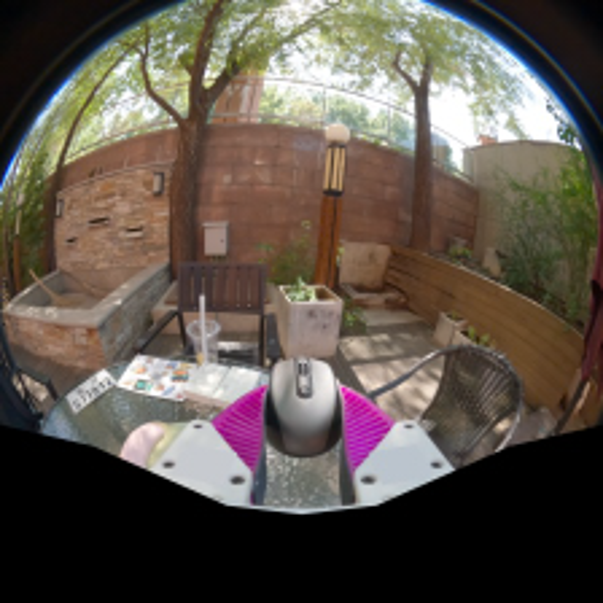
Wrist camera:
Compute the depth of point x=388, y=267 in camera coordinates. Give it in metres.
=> Depth: 3.602 m.
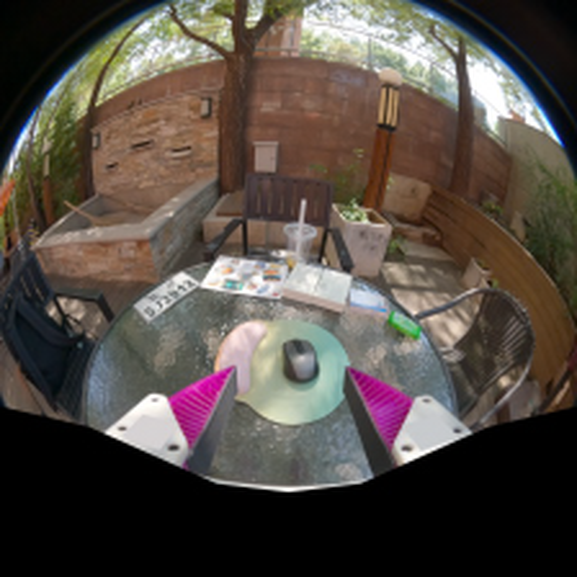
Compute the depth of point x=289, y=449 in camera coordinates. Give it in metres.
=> Depth: 0.273 m.
